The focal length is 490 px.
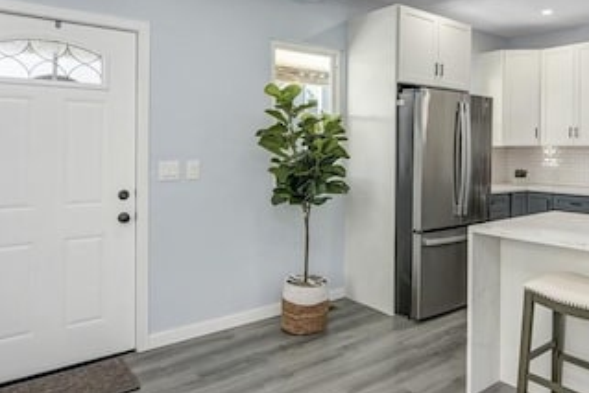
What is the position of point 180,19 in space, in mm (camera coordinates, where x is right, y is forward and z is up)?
(-763, 3513, 1245)

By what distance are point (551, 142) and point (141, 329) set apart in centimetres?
419

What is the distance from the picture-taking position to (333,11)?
4.19 metres

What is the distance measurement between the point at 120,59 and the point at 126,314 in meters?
1.66

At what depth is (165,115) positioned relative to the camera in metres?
3.53

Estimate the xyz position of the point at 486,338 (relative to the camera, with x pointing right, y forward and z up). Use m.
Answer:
(1.11, 2.74, -0.80)

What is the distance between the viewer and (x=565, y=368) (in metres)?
2.47

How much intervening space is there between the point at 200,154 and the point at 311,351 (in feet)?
5.15

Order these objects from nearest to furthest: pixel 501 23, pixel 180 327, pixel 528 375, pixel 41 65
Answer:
pixel 528 375, pixel 41 65, pixel 180 327, pixel 501 23

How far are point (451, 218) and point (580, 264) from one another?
64.3 inches

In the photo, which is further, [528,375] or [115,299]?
[115,299]

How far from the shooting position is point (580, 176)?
4.98 m

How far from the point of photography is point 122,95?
11.1 ft

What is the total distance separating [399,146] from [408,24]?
3.33ft

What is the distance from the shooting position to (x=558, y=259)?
245 cm

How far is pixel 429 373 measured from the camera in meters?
2.99

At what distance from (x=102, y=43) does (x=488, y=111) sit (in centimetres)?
305

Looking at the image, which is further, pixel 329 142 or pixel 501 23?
pixel 501 23

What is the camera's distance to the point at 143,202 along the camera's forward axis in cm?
352

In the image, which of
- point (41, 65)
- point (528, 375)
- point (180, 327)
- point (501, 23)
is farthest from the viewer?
point (501, 23)

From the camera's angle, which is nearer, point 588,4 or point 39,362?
point 39,362

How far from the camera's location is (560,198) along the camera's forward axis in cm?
466

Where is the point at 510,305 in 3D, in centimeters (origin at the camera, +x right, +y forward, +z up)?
(125, 271, -62)
